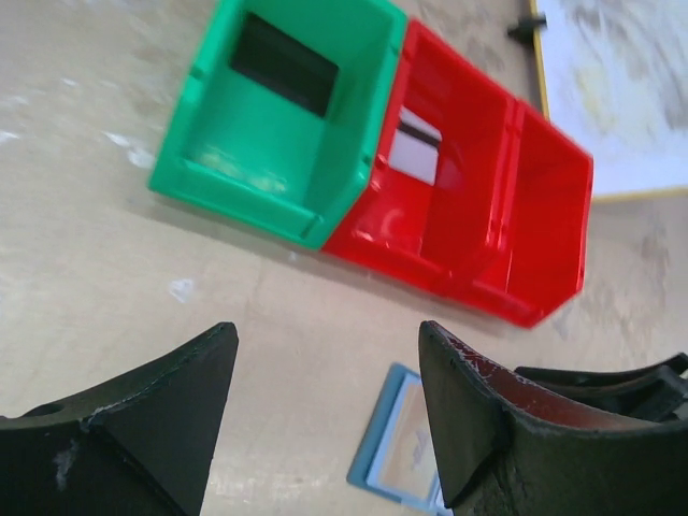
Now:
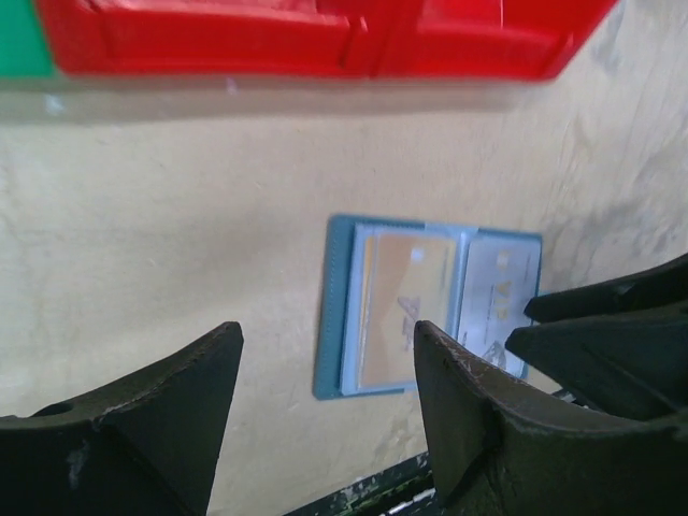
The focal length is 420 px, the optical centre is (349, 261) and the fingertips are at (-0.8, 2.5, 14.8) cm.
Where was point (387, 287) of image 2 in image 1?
[412, 421]
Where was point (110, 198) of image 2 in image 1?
[294, 309]
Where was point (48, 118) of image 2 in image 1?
[288, 262]
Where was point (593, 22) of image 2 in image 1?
[555, 306]
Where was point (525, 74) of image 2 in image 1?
[515, 321]
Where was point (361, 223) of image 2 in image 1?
[410, 373]
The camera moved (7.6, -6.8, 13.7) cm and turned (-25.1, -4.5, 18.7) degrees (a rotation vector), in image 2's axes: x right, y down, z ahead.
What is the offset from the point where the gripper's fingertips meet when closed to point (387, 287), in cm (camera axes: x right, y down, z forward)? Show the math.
Same point in image 1: (412, 421)
Lens distortion: small
Corrected for the turn = (412, 421) rotated by (25.1, 4.5, -18.7) degrees = (459, 201)
Shift in y = 201 - 287 = -86 px
Pixels from centre = 201 - 261 = -60 px
Depth = (focal length * move down - pixels from centre * move ahead) / shift = (420 * (-6.8) - (-60) * 13.7) / (-86) = (-2856 - (-822)) / (-86) = -2034 / (-86) = 23.7 cm
Right of the camera = (x - centre x) * depth / focal length = (387 - 349) * 23.7 / 420 = 2.1 cm
Down from the camera = (y - centre y) * depth / focal length = (287 - 261) * 23.7 / 420 = 1.5 cm
Offset = (right, down, depth) - fingertips = (2.1, 1.5, 23.7) - (-0.8, 2.5, 14.8) = (2.9, -1.0, 8.9) cm
Would closing now pinch that exact spot? no
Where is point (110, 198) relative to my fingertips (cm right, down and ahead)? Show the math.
Same point in image 1: (294, 309)
Lens distortion: small
Corrected for the turn = (294, 309) rotated by (25.1, 4.5, -18.7) degrees = (314, 134)
Shift in x = 314 - 110 = 204 px
Pixels from centre = 314 - 349 = -35 px
Depth = (focal length * move right - pixels from centre * move ahead) / shift = (420 * 7.6 - (-35) * 13.7) / 204 = (3192 - (-479.5)) / 204 = 3671.5 / 204 = 18.0 cm
Right of the camera: about -10.4 cm
Down from the camera: about -2.8 cm
Offset = (right, down, depth) - fingertips = (-10.4, -2.8, 18.0) - (-0.8, 2.5, 14.8) = (-9.6, -5.3, 3.2) cm
Would closing now pinch that exact spot? no
